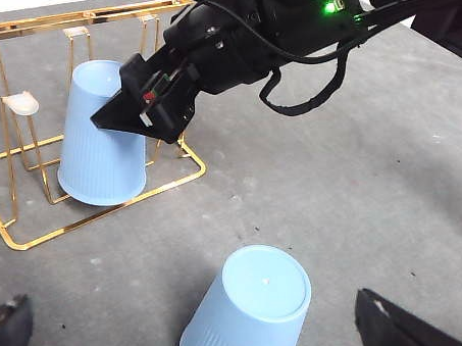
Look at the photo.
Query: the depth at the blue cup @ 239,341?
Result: 28.7 centimetres
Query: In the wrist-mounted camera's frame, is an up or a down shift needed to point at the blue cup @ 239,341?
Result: down
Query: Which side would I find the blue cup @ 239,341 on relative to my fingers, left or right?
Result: right
